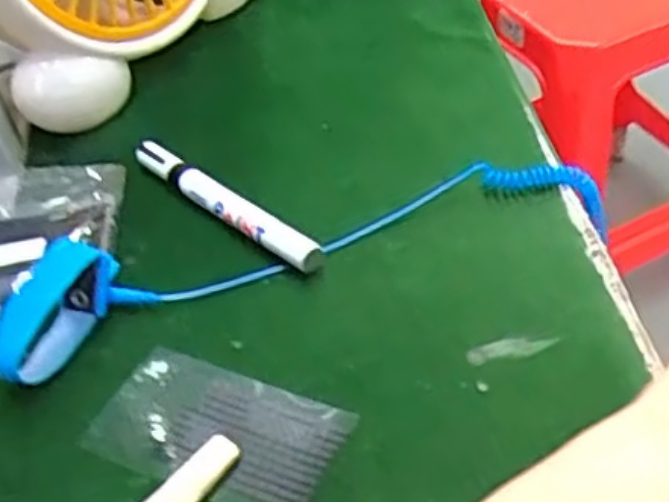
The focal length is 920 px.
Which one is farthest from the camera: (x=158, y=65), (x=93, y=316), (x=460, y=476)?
(x=158, y=65)

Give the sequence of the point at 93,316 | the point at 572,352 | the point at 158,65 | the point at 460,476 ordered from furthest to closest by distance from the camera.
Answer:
the point at 158,65 > the point at 93,316 > the point at 572,352 > the point at 460,476

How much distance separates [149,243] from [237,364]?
0.103 meters

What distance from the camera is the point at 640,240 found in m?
1.277

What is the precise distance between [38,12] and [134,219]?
4.88 inches

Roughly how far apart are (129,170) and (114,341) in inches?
4.89

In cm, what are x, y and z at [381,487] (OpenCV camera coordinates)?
(1.9, 9.5, 36.5)

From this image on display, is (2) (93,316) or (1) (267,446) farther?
(2) (93,316)

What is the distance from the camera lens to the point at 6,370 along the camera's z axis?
42.0cm

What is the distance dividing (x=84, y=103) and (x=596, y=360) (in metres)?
0.336

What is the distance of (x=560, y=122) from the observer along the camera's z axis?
1.133 meters

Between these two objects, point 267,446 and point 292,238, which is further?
point 292,238

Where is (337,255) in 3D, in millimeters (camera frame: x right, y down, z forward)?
(2, 2, 464)

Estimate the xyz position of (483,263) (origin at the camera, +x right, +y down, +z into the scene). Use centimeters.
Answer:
(7.4, 0.6, 44.8)

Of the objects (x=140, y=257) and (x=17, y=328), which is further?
(x=140, y=257)

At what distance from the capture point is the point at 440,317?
0.427 m

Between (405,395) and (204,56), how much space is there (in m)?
0.299

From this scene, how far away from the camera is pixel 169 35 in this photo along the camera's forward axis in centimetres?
58.9

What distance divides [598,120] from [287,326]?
0.815 metres

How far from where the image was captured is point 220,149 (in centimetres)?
53.1

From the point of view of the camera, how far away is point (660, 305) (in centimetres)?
136.6

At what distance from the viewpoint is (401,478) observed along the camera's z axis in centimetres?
36.6

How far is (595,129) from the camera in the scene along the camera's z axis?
114.6 cm
